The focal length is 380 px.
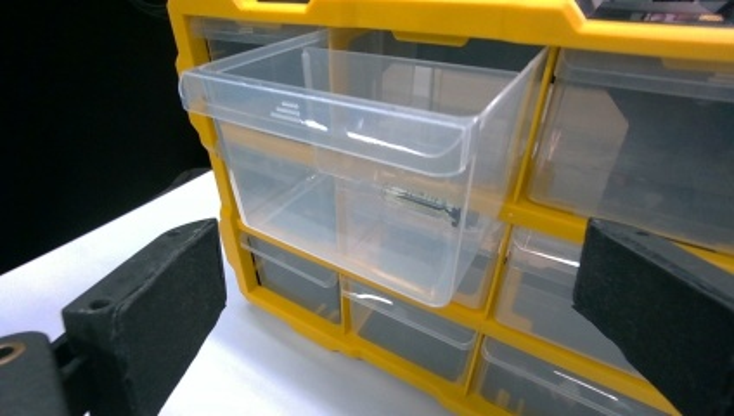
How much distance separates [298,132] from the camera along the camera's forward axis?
123 mm

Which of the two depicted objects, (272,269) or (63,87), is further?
(63,87)

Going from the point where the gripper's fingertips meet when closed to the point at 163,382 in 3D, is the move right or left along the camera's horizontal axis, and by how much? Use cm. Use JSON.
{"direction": "left", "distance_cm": 4.7}

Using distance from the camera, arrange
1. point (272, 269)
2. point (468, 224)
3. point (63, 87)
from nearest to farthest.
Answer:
1. point (468, 224)
2. point (272, 269)
3. point (63, 87)

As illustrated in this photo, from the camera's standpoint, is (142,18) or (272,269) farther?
(142,18)

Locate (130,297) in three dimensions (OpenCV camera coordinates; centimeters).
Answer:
(-3.9, 1.5, 6.1)

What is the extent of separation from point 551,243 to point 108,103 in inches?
57.53

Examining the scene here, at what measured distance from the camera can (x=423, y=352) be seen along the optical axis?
1.058 feet

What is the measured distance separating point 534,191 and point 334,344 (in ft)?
0.801

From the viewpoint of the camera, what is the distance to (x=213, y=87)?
0.458ft

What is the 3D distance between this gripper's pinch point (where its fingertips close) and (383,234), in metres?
0.035

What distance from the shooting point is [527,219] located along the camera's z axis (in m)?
0.207

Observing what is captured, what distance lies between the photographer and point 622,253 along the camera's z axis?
0.078 meters

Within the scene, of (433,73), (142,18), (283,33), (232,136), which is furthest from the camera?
(142,18)

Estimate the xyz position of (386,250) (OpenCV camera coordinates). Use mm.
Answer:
(8, 17, 150)

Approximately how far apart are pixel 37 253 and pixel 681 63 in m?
1.572

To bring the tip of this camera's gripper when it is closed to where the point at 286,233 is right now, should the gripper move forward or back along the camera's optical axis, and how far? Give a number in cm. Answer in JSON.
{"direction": "forward", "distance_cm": 6.7}

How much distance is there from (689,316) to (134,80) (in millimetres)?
1574

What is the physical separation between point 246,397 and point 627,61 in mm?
364

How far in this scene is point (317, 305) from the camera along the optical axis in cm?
37.3

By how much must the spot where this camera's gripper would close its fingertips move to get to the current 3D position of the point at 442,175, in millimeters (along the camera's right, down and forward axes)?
(12, -15, -9)

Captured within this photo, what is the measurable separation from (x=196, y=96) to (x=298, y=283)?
25.6 centimetres

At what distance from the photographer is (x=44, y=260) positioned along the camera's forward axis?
49.3cm

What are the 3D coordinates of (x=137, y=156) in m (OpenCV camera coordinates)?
(-0.846, -0.188, 1.387)

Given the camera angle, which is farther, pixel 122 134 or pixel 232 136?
pixel 122 134

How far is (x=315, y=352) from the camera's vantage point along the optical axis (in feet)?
1.234

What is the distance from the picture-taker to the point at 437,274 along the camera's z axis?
143mm
